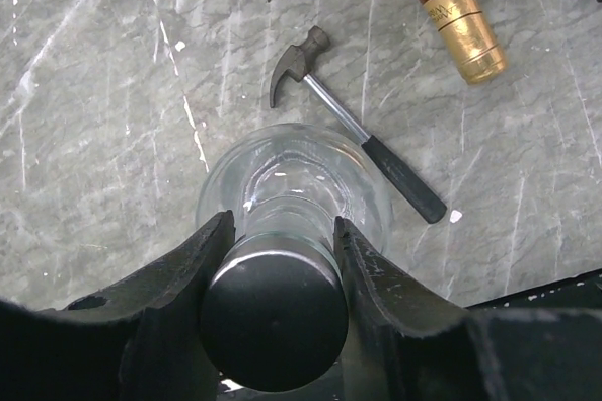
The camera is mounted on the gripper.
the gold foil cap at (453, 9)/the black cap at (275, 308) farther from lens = the gold foil cap
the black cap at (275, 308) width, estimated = 3.3 cm
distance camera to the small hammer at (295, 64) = 31.1 cm
